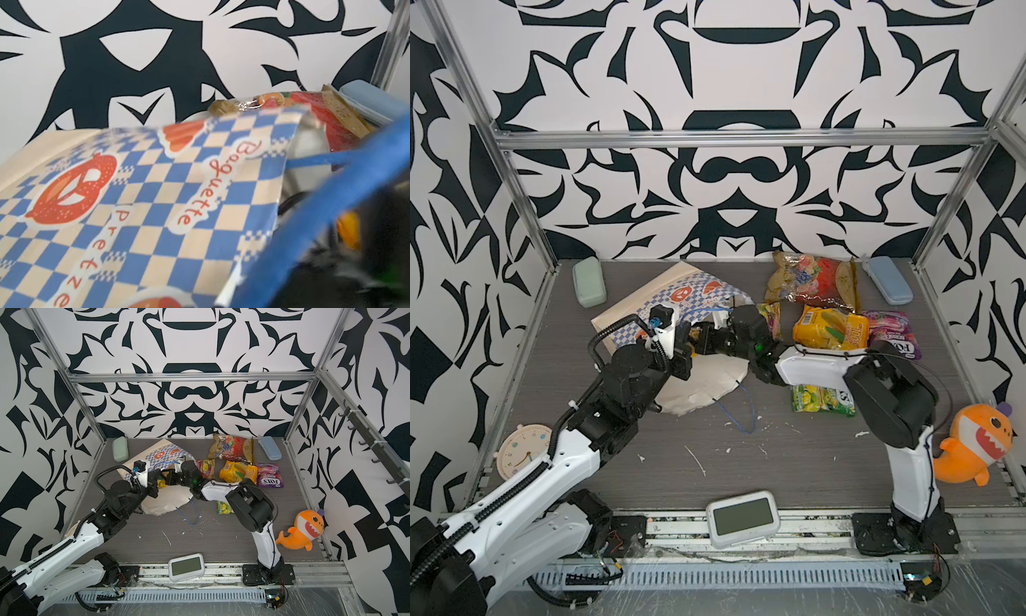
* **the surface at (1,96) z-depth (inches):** 19
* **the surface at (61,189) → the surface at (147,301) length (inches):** 4
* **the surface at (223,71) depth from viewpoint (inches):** 25
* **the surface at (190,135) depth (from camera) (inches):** 8
